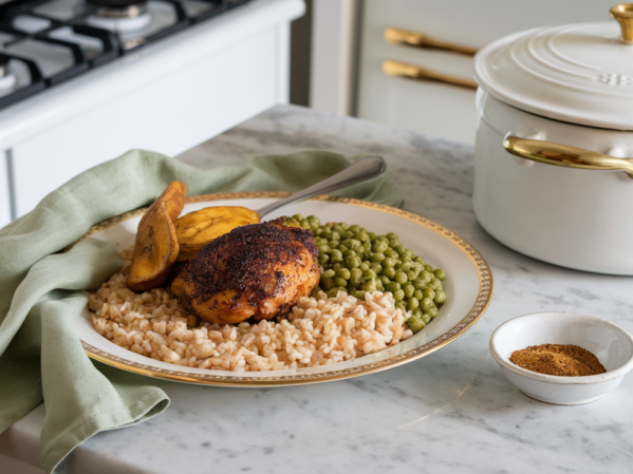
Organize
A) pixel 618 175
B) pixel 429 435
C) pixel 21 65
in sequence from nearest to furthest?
1. pixel 429 435
2. pixel 618 175
3. pixel 21 65

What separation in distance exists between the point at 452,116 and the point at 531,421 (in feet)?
5.48

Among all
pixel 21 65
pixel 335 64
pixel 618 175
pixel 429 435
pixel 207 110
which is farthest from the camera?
pixel 335 64

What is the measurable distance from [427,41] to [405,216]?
1371mm

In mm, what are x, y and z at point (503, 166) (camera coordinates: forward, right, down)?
(908, 207, -79)

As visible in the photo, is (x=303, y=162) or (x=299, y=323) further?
(x=303, y=162)

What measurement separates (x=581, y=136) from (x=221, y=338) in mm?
410

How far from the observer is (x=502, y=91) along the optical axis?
2.83ft

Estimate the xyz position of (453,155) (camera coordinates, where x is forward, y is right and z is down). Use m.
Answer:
(1.25, 0.21, -0.12)

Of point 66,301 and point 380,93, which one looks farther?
point 380,93

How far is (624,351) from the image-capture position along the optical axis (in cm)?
72

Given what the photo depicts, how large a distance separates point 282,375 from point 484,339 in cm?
24

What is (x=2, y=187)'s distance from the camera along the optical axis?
1345mm

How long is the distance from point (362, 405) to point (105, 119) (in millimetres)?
986

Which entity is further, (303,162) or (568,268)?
(303,162)

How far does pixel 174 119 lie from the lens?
1.70 meters

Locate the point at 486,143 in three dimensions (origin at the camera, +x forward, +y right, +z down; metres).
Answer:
(0.93, 0.19, -0.11)

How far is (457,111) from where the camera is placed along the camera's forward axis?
226 centimetres

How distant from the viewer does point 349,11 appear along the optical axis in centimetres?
229

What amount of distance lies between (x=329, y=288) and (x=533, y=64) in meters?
0.33

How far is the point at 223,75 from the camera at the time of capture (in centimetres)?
182

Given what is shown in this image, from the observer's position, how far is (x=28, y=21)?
5.51 feet

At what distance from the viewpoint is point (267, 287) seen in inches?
28.7
